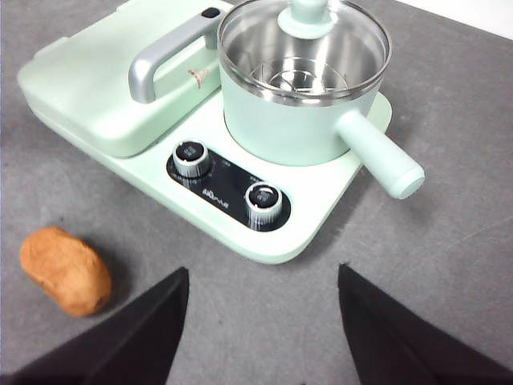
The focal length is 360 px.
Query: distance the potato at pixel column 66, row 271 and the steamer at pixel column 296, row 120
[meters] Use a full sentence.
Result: Between the potato at pixel column 66, row 271 and the steamer at pixel column 296, row 120, the distance is 0.231 meters.
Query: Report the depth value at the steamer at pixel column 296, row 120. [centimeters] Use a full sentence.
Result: The steamer at pixel column 296, row 120 has a depth from the camera of 30.8 centimeters.
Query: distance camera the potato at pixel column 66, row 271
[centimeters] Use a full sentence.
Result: The potato at pixel column 66, row 271 lies at roughly 30.3 centimeters from the camera.
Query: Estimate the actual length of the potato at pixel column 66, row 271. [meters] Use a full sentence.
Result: Taking its longest dimension, the potato at pixel column 66, row 271 measures about 0.091 meters.
